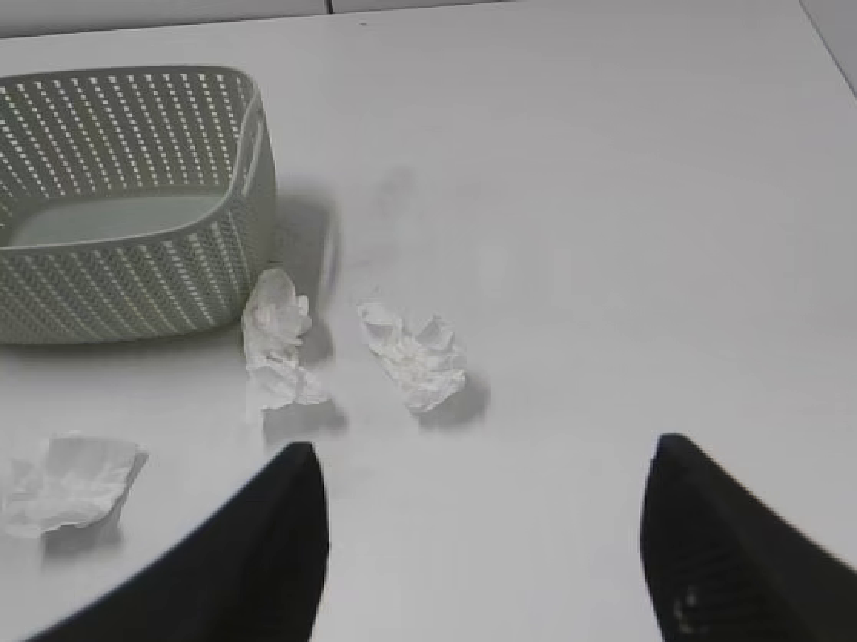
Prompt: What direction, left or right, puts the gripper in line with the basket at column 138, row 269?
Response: I'd say left.

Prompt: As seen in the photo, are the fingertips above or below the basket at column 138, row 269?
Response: In the photo, the fingertips are below the basket at column 138, row 269.

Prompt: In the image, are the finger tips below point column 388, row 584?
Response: No.

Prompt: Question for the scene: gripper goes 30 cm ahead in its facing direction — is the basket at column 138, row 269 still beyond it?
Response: no

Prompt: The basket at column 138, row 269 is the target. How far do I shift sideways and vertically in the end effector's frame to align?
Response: The gripper should go 16.4 cm left and 4.7 cm down.

